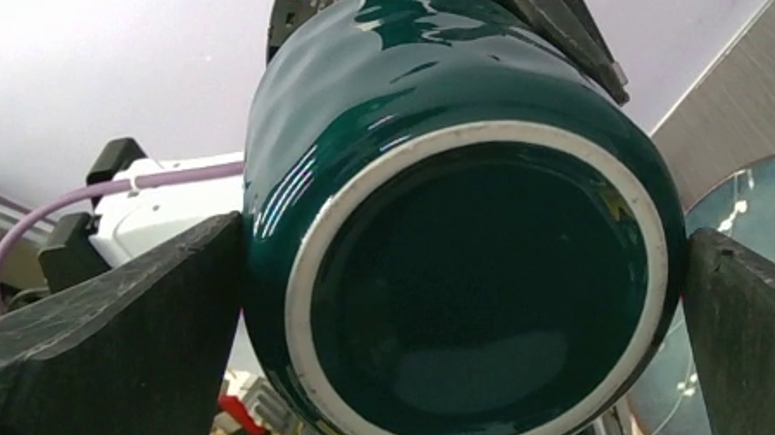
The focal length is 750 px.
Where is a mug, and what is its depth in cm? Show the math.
Position in the image: (465, 244)
Opposite edges: (248, 231), (682, 224)
Size in the image = √((682 − 248)² + (231 − 224)²) = 434 px
Real size ≈ 7.6 cm
Depth = focal length × real size / size in the image = 750 × 7.6 / 434 = 13.1 cm
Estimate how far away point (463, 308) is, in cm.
12.9
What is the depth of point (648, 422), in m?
0.48
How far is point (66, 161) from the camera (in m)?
0.79
